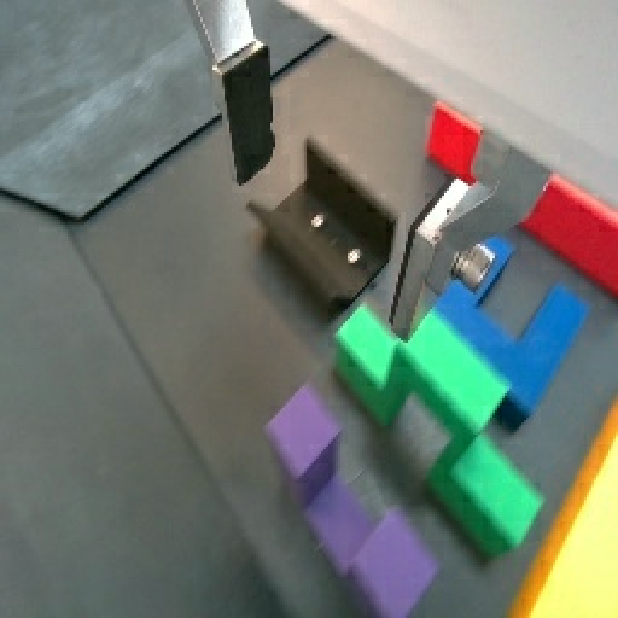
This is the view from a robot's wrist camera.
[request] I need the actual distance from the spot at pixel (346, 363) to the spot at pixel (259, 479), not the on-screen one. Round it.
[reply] 0.10m.
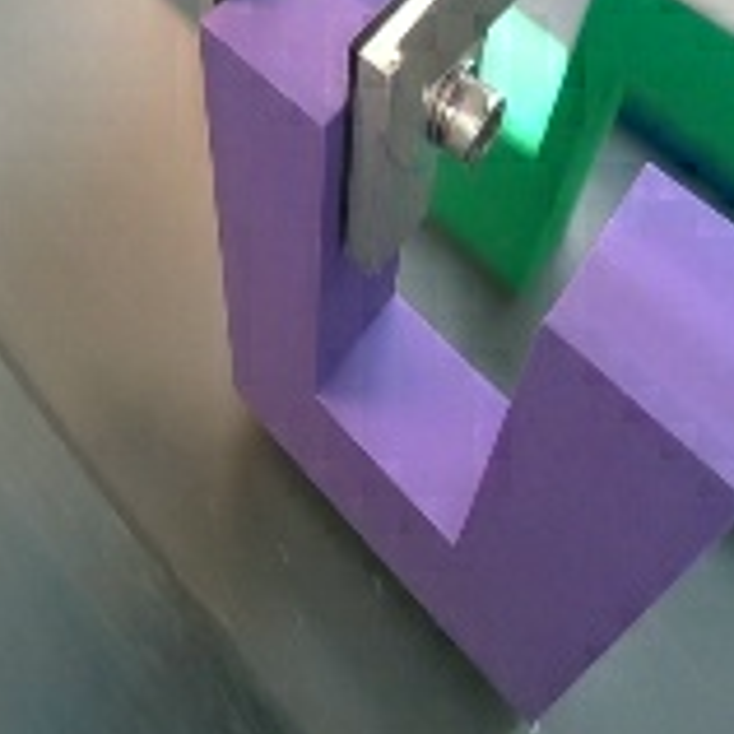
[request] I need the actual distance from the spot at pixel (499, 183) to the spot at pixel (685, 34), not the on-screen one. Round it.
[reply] 0.07m.
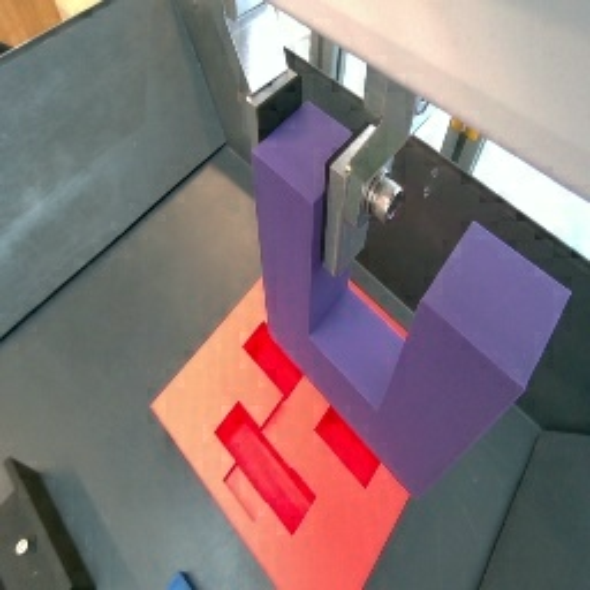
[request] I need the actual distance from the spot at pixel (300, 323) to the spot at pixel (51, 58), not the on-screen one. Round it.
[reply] 0.50m.
